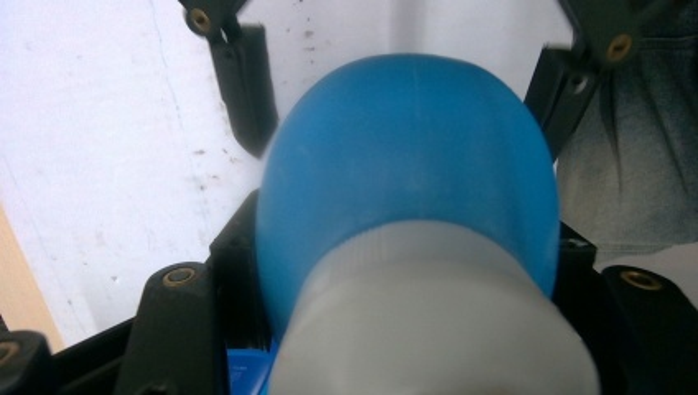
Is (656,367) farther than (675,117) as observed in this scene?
No

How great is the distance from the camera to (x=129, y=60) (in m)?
0.280

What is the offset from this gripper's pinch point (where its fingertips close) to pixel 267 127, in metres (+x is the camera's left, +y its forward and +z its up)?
(0.042, 0.029, 0.035)

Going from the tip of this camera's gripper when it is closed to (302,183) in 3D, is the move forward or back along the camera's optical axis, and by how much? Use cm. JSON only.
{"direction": "back", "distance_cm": 2.7}

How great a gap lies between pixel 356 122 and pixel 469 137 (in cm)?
2.6

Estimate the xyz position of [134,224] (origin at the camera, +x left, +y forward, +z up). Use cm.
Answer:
(20.1, 33.2, -2.5)

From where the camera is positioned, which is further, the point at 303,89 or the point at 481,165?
the point at 303,89

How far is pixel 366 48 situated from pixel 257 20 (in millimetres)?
82

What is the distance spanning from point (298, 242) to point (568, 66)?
0.301 ft

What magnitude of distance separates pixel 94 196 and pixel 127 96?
10.4 cm

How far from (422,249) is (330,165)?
0.032 meters

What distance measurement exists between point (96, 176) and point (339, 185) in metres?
0.327

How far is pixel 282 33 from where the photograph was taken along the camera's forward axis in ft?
0.858

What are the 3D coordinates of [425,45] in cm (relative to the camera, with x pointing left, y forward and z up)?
(-5.4, 25.5, 10.9)

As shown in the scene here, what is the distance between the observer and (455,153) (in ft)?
0.265

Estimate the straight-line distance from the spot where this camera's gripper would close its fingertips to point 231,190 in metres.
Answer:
0.226

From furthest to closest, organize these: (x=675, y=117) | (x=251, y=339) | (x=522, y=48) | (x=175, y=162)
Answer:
(x=675, y=117) > (x=175, y=162) > (x=522, y=48) > (x=251, y=339)

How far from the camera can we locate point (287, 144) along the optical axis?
3.62 inches

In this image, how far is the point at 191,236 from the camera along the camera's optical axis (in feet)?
1.083

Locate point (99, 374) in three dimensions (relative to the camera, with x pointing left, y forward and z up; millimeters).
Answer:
(53, 75, -37)

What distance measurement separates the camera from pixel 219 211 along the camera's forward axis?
1.043 feet

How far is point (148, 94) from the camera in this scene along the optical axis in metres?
0.288

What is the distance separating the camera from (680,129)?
1.158ft

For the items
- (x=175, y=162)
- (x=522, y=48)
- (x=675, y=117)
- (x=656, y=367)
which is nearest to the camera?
(x=656, y=367)

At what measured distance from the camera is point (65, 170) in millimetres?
320

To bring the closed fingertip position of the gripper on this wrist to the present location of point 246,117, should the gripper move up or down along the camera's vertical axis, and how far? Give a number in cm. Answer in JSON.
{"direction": "up", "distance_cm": 3.7}

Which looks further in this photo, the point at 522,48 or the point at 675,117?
the point at 675,117
